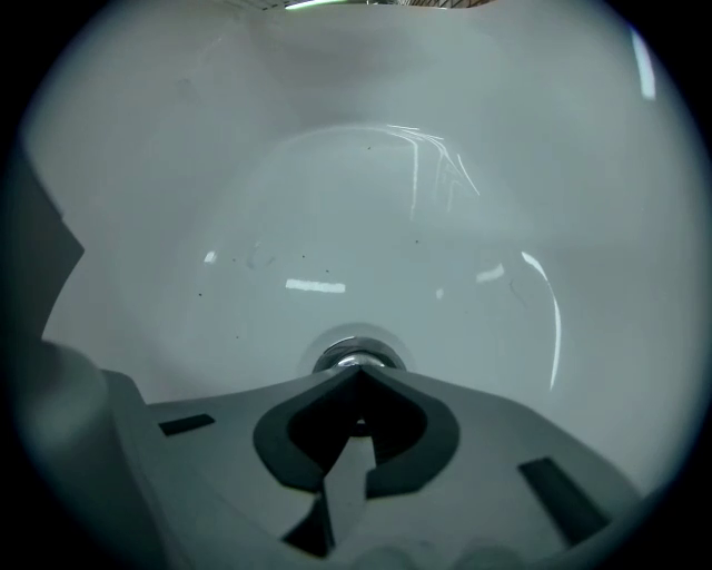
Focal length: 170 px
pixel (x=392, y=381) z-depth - 3 in
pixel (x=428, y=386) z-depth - 3 in
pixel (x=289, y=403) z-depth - 2 in
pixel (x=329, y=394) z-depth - 3 in
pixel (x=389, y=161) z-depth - 9 in
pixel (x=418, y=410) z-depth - 2 in
